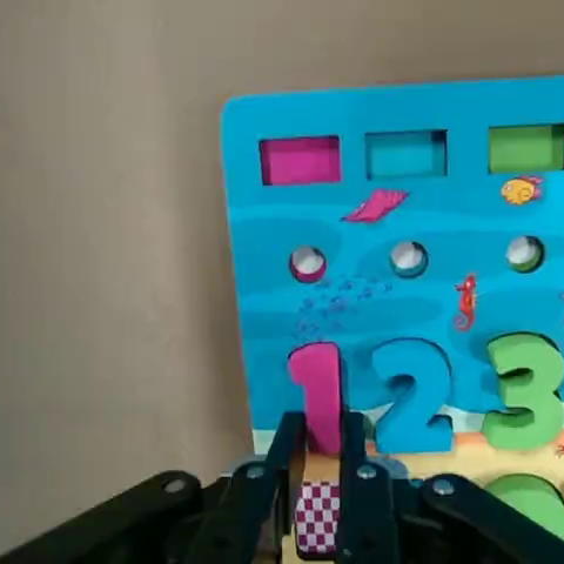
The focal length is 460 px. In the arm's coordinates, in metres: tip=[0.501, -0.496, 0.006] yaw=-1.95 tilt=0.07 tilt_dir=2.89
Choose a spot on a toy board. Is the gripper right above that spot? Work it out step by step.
Toy board: at (479, 264)
Where the gripper would land: (325, 436)
Error right in the picture ~ 0.050 m
Error up in the picture ~ 0.059 m
Picture right, in the arm's axes = (cos(yaw), sin(yaw)) = (cos(-1.95), sin(-1.95)) = (-0.370, -0.929)
Picture up, in the arm's axes = (-sin(yaw), cos(yaw)) = (0.929, -0.370)
Move = error right * picture right + error up * picture up = 0.050 * (-0.370, -0.929) + 0.059 * (0.929, -0.370) = (0.036, -0.068) m
New position = tip + move = (0.501, -0.496) + (0.036, -0.068) = (0.537, -0.564) m
Length of the move = sqrt(0.036**2 + (-0.068)**2) = 0.077 m
Lined up (within 0.02 m)? 0.077 >= 0.02, so no
